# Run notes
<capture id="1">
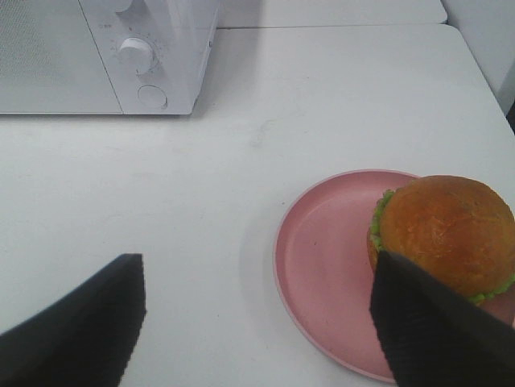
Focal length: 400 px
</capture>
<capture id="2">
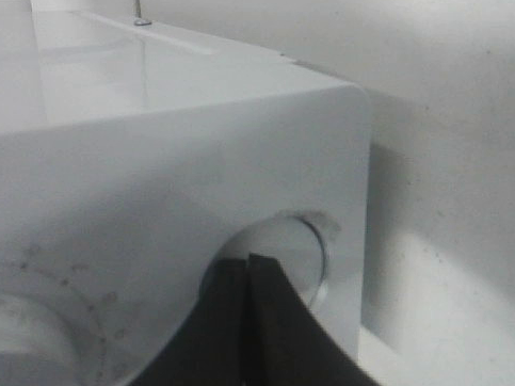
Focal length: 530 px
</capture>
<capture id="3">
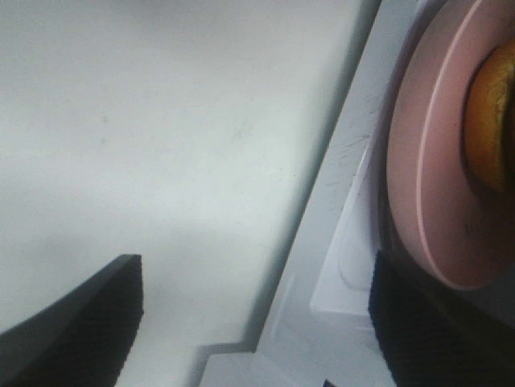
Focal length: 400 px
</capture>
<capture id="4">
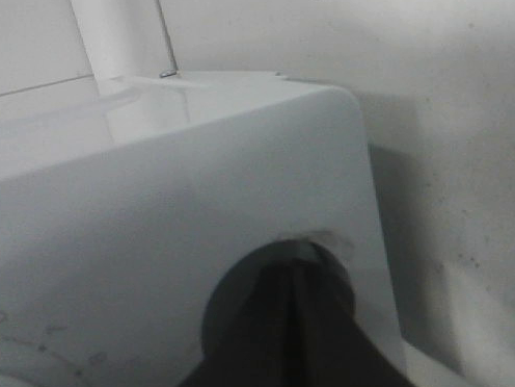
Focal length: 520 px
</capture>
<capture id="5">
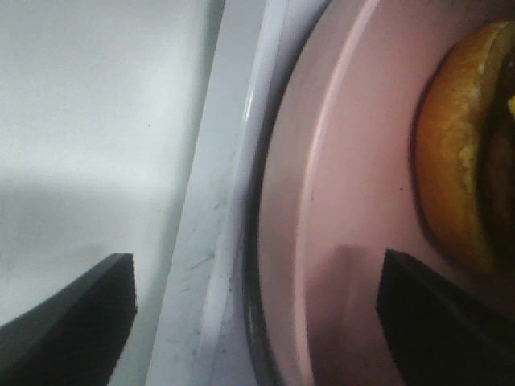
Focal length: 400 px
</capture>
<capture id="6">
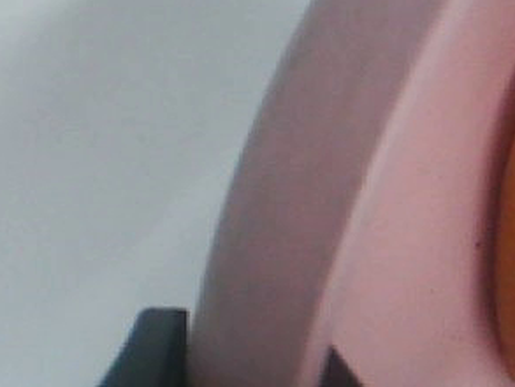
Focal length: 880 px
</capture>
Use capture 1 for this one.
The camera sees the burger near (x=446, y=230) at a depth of 11.7 in.
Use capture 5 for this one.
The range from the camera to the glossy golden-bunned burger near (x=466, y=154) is 6.0 in.
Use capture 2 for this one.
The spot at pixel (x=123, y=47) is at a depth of 7.6 in.
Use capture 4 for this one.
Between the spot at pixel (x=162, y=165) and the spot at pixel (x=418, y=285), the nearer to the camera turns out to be the spot at pixel (x=162, y=165).
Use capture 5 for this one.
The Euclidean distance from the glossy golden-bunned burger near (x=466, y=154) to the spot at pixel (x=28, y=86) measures 6.3 in.
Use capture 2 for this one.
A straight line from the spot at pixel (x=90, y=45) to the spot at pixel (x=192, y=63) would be 2.5 in long.
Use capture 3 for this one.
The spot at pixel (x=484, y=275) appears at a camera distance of 11.1 in.
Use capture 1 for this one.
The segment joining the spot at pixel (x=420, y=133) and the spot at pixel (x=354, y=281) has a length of 9.0 in.
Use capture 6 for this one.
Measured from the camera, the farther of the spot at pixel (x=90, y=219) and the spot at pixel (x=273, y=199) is the spot at pixel (x=90, y=219).
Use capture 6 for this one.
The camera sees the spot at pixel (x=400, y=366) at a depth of 5.4 in.
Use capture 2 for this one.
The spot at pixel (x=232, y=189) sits 4.6 in from the camera.
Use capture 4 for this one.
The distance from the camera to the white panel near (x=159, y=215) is 3.8 in.
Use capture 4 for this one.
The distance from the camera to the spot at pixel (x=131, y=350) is 3.9 in.
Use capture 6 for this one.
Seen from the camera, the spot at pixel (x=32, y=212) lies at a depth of 10.9 in.
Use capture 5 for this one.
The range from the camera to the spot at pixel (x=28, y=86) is 5.4 in.
